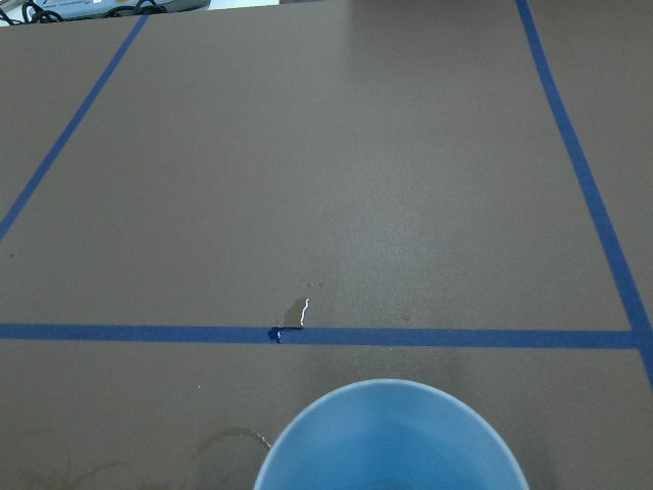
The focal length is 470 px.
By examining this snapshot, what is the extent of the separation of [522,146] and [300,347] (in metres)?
0.223

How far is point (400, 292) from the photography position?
28.0 cm

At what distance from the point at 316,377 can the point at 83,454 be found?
123 mm

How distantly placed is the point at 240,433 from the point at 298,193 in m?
0.168

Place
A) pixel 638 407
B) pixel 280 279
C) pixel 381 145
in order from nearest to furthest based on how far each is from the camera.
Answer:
pixel 638 407, pixel 280 279, pixel 381 145

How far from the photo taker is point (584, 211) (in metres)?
0.305

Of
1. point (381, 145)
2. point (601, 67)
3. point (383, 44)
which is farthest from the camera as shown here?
point (383, 44)

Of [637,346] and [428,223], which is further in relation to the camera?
[428,223]

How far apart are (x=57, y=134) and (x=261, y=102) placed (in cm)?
18.1

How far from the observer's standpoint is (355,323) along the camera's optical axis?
0.269 meters

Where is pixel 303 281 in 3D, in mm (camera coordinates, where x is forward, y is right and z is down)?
(290, -14, 23)

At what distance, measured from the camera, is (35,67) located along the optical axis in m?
0.491

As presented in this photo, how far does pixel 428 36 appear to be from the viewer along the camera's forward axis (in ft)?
1.499

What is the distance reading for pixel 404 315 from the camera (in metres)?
0.269

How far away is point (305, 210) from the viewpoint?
0.327 meters

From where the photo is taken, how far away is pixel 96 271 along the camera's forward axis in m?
0.310

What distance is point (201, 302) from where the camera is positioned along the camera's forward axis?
0.942 feet

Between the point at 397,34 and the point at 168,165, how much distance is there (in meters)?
0.259

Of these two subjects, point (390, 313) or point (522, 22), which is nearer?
point (390, 313)

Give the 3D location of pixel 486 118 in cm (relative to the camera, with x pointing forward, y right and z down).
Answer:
(37.1, 12.6, -9.8)

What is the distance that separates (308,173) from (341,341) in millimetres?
140

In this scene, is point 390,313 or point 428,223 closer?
point 390,313

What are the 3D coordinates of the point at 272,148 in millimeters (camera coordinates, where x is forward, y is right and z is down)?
(373, -43, -75)
